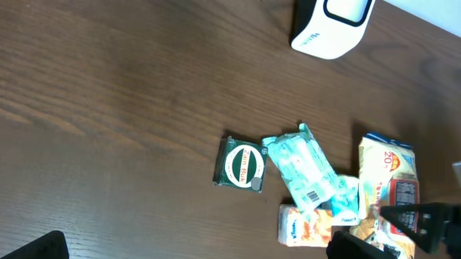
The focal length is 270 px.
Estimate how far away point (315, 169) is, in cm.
37.3
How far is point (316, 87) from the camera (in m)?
0.430
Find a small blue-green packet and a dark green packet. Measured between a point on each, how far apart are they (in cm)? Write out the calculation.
Small blue-green packet: pixel (296, 154), depth: about 37.4 cm
Dark green packet: pixel (242, 155), depth: about 35.8 cm
Gap across the image: about 7.8 cm
Depth gap = 37.4 - 35.8 = 1.6 cm
Total distance = sqrt(gap across the image^2 + depth gap^2) = sqrt(7.8^2 + 1.6^2) = 8.0 cm
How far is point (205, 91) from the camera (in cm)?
37.4
